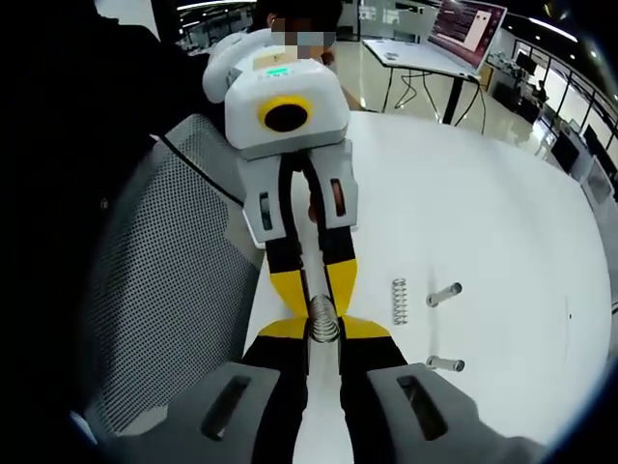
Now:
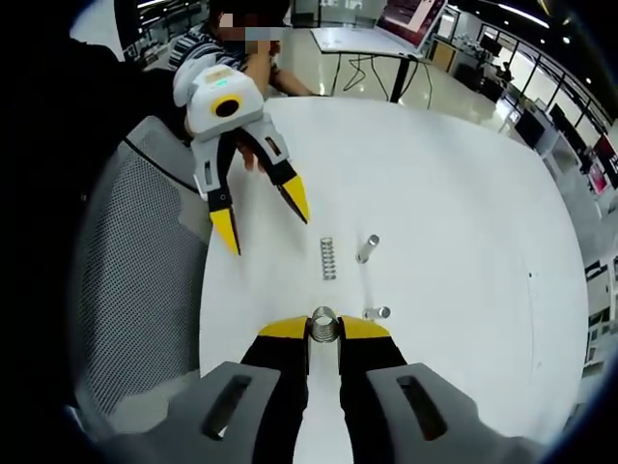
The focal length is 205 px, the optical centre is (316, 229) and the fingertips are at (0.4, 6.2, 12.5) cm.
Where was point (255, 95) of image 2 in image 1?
[337, 101]
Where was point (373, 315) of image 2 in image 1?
[441, 365]
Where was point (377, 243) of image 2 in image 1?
[458, 291]
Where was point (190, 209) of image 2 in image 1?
[239, 227]
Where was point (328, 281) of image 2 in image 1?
[399, 326]
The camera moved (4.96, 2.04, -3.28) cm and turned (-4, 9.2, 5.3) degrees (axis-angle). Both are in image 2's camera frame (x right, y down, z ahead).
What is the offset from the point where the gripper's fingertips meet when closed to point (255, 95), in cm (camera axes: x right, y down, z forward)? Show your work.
In image 1: (337, 101)
Lens distortion: too large to triangulate
Depth by eye ~ 15.0 cm
Right of the camera ~ -5.5 cm
Down from the camera ~ -12.1 cm
Offset = (right, down, depth) - fingertips = (-5.5, -12.1, 15.0) - (0.4, 6.2, 12.5) = (-5.9, -18.3, 2.5) cm
Is that point where the fingertips would close? no
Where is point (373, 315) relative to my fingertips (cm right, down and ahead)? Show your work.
In image 1: (441, 365)
Lens distortion: too large to triangulate
Depth by eye ~ 19.2 cm
Right of the camera ~ 5.8 cm
Down from the camera ~ 8.9 cm
Offset = (right, down, depth) - fingertips = (5.8, 8.9, 19.2) - (0.4, 6.2, 12.5) = (5.4, 2.7, 6.7) cm
Is that point where the fingertips would close? no
